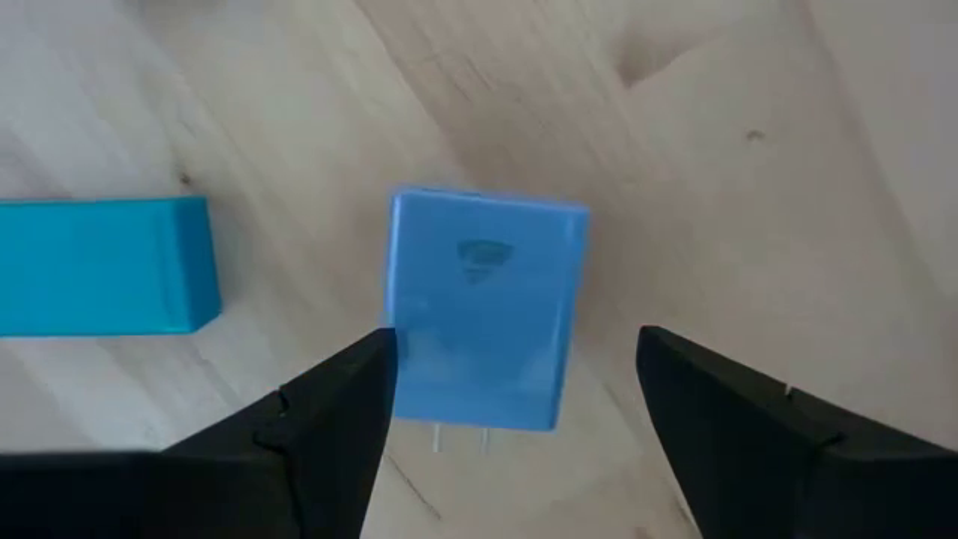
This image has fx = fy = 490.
teal block pixel	(104,265)
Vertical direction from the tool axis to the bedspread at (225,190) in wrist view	Not in this picture
lateral and vertical end effector move to the pale blue plug adapter at (484,304) (inches)	0.4 to the left / 0.4 up
